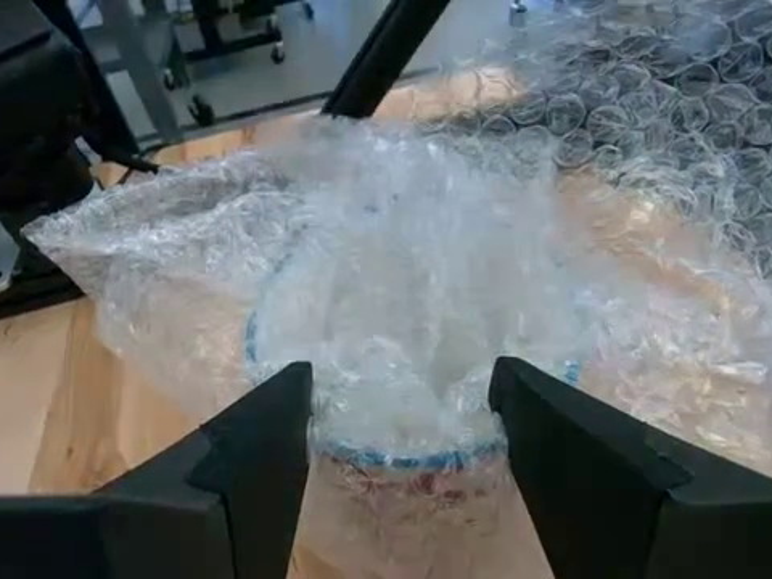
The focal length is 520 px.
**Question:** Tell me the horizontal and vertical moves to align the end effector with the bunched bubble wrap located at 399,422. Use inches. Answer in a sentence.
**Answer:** Getting the TCP in line with the bunched bubble wrap located at 399,422 takes 0.1in to the left and 0.3in down.

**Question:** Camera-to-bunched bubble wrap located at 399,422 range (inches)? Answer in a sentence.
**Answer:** The distance between the lens and the bunched bubble wrap located at 399,422 is 4.3in.

